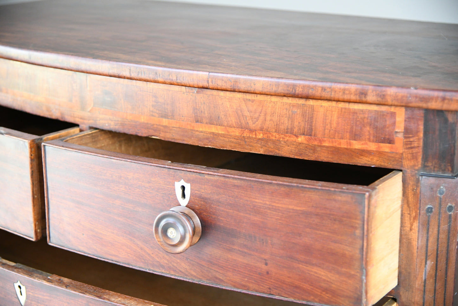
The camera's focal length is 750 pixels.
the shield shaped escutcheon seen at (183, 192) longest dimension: 0.03 metres
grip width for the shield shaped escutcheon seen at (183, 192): 0.02 metres
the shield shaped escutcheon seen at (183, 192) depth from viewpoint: 0.89 metres
